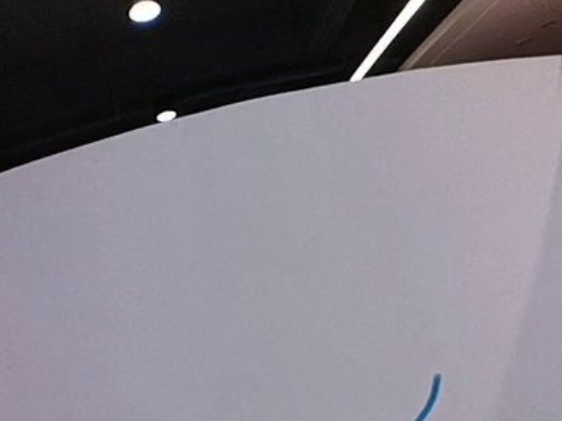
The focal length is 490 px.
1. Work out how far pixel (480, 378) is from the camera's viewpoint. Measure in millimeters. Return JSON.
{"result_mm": 681}
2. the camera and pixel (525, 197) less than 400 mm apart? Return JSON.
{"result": false}
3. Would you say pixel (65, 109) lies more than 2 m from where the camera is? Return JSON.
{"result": true}
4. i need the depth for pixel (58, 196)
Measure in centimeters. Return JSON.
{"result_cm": 63.2}
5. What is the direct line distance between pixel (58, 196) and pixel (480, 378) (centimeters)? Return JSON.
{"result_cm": 66.9}
